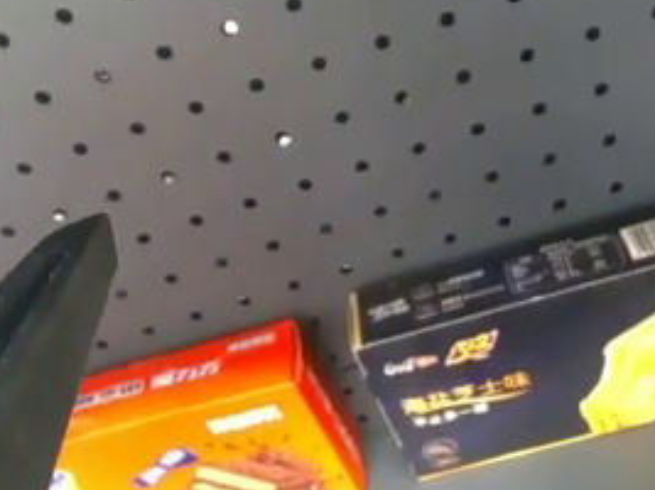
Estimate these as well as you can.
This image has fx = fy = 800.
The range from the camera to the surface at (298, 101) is 313 millimeters.
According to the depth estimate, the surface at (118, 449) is 372 millimeters from the camera.
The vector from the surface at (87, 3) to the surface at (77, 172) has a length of 72 millimeters.
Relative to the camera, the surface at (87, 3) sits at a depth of 285 millimeters.
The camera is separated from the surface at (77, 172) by 329 millimeters.
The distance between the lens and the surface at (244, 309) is 381 millimeters.
